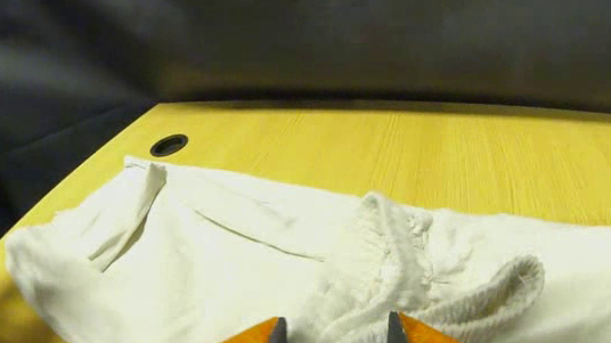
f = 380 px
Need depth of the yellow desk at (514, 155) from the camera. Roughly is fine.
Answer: 35 cm
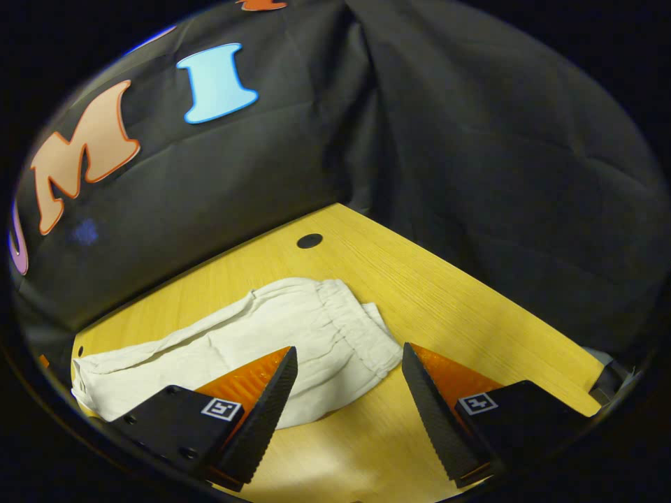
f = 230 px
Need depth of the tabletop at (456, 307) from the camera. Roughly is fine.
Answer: 23 cm
